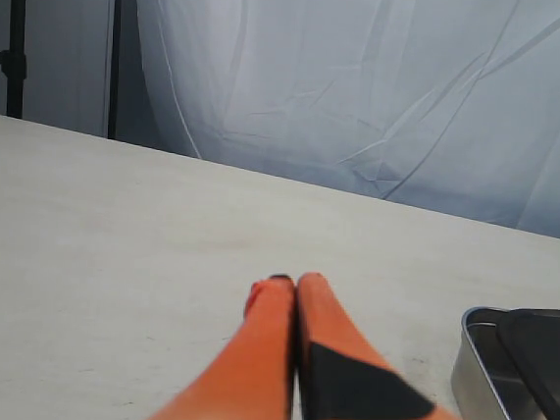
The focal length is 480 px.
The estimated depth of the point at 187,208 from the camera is 22.3 inches.
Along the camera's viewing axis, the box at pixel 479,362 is 14.3 inches out.
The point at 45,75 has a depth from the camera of 35.6 inches.
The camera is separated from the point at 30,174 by 22.1 inches.
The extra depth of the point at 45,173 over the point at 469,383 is 7.5 inches.
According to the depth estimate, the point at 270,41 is 26.3 inches from the camera.
